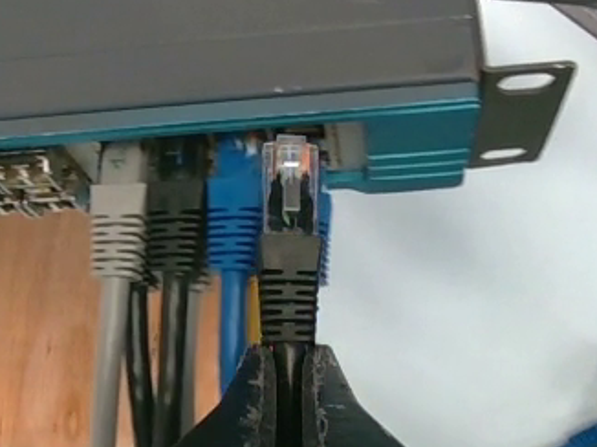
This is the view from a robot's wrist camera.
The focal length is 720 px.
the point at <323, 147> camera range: 17.7 cm
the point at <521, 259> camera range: 45.2 cm
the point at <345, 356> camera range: 44.3 cm
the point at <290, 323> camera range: 13.9 cm
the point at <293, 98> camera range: 15.9 cm
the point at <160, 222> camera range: 16.5 cm
